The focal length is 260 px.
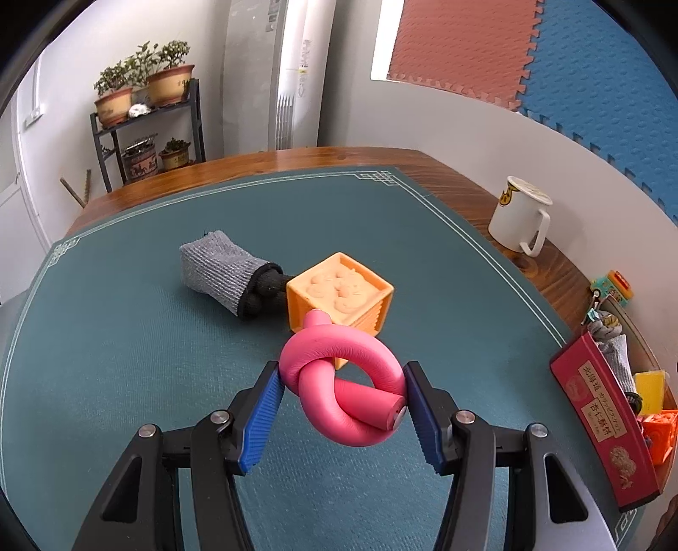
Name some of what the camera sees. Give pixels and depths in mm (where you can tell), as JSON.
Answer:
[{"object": "grey-and-black sock", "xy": [224, 271], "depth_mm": 192}, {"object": "pink knotted tube", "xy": [343, 381], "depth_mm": 108}, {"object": "plant shelf", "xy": [143, 126]}, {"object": "orange cube", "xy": [339, 292], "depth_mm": 174}, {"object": "green mat", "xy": [126, 360], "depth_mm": 167}, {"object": "red tin container", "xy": [601, 419]}]

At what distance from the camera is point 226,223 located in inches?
12.37

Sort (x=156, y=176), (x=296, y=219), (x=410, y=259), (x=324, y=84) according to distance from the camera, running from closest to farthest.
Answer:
(x=410, y=259) < (x=296, y=219) < (x=156, y=176) < (x=324, y=84)

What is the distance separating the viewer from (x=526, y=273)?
0.313m

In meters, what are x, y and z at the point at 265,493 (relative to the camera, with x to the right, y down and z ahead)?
(-0.047, 0.121, 0.122)

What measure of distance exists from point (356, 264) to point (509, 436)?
152 millimetres

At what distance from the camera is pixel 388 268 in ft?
0.904

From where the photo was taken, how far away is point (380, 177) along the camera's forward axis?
1.526ft

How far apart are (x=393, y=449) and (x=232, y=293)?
163mm

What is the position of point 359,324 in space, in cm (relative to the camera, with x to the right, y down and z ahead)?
(1.1, 1.7, 16.7)

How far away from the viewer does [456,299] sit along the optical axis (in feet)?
0.833

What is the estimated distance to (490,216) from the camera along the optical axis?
1.396 ft

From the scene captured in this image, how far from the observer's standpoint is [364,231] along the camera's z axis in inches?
12.68

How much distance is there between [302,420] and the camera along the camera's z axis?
0.160 m

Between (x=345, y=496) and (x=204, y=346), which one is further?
(x=204, y=346)

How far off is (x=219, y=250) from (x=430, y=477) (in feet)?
0.780

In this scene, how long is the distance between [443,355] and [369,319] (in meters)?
0.080
